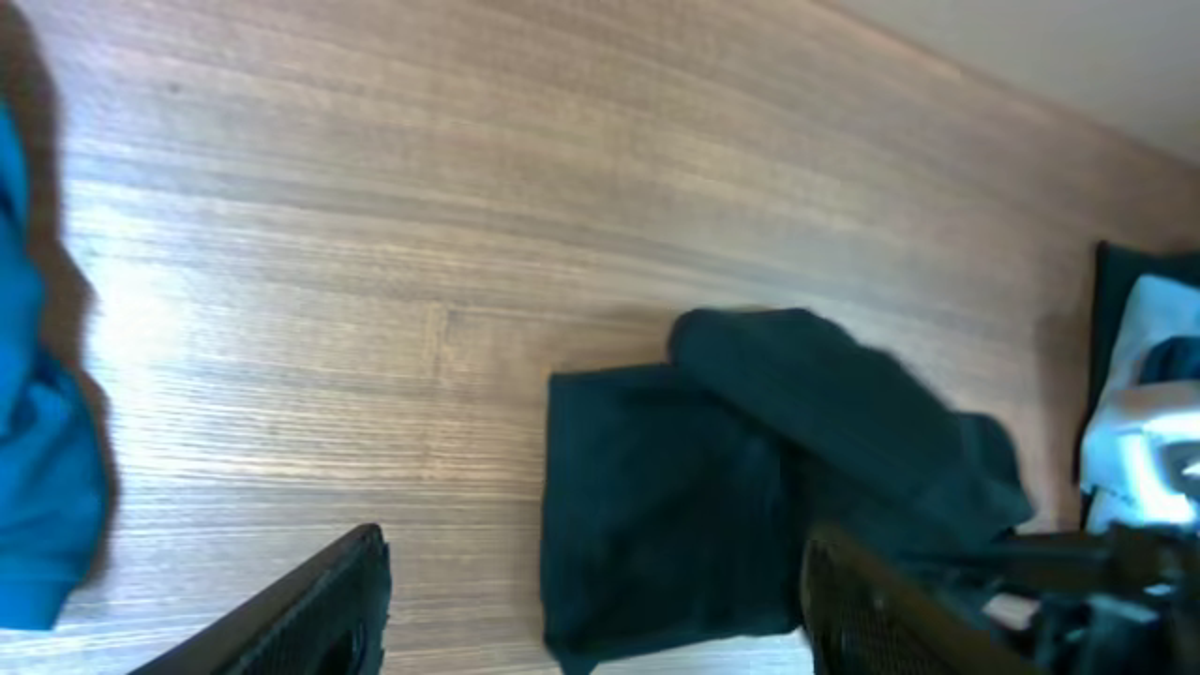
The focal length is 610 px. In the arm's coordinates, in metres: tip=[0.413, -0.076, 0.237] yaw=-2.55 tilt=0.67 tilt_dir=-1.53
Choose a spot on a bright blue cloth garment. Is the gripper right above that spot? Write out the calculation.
Bright blue cloth garment: at (51, 471)
Going straight down, the gripper lands at: (420, 444)
Gap right in the image ≈ -0.151 m
Gap up in the image ≈ -0.007 m
Image right, in the arm's axes = (cos(yaw), sin(yaw)) = (cos(-2.55), sin(-2.55)) = (-0.830, -0.558)
Image up, in the arm's axes = (-sin(yaw), cos(yaw)) = (0.558, -0.830)
Move = gap right * image right + gap up * image up = -0.151 * (-0.830, -0.558) + (-0.007) * (0.558, -0.830) = (0.121, 0.090) m
Target = tip + move = (0.413, -0.076) + (0.121, 0.090) = (0.534, 0.014) m
Length of the move = sqrt(0.121^2 + 0.090^2) = 0.151 m
Lined up (within 0.02 m)? 0.151 >= 0.02, so no
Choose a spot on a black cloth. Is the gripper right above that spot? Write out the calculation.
Black cloth: at (780, 411)
Going straight down, the gripper lands at: (420, 444)
Gap right in the image ≈ 0.181 m
Gap up in the image ≈ 0.018 m
Image right, in the arm's axes = (cos(yaw), sin(yaw)) = (cos(-2.55), sin(-2.55)) = (-0.830, -0.558)
Image up, in the arm's axes = (-sin(yaw), cos(yaw)) = (0.558, -0.830)
Move = gap right * image right + gap up * image up = 0.181 * (-0.830, -0.558) + 0.018 * (0.558, -0.830) = (-0.140, -0.116) m
Target = tip + move = (0.413, -0.076) + (-0.140, -0.116) = (0.273, -0.192) m
Length of the move = sqrt((-0.140)^2 + (-0.116)^2) = 0.182 m
Lined up (within 0.02 m)? 0.182 >= 0.02, so no
